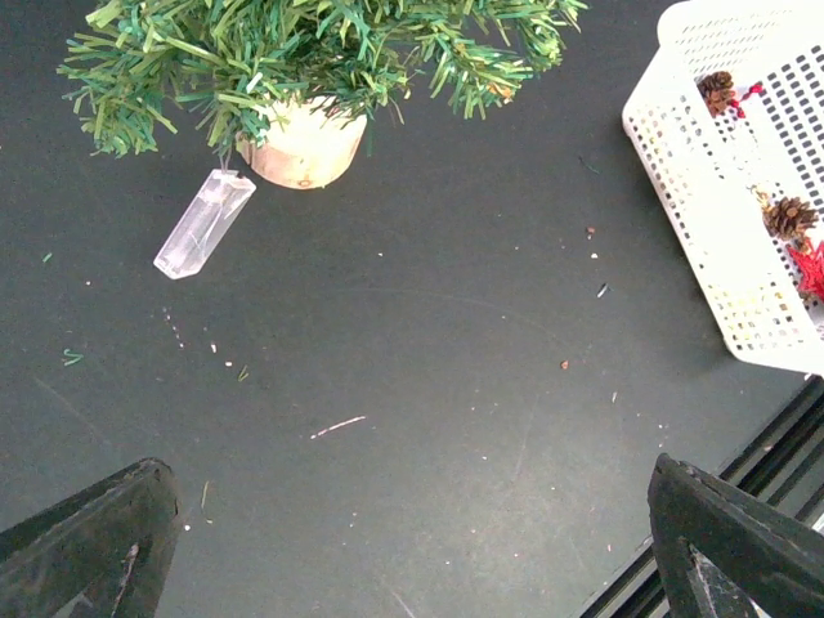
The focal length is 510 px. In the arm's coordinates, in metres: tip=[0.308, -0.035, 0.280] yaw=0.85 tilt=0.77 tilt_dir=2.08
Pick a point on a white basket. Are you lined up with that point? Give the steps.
White basket: at (704, 161)
Spot straight below the gripper: (298, 460)
Gap right in the image ≈ 0.308 m
Gap up in the image ≈ 0.240 m
Image right, in the arm's axes = (cos(yaw), sin(yaw)) = (cos(0.85), sin(0.85)) = (0.660, 0.751)
Image up, in the arm's axes = (-sin(yaw), cos(yaw)) = (-0.751, 0.660)
Move = gap right × image right + gap up × image up = 0.308 × (0.660, 0.751) + 0.240 × (-0.751, 0.660) = (0.023, 0.390) m
Goal = tip + move = (0.308, -0.035) + (0.023, 0.390) = (0.331, 0.355) m
Length of the move = √(0.023² + 0.390²) = 0.391 m
Lined up (within 0.02 m)? 0.391 ≥ 0.02, so no
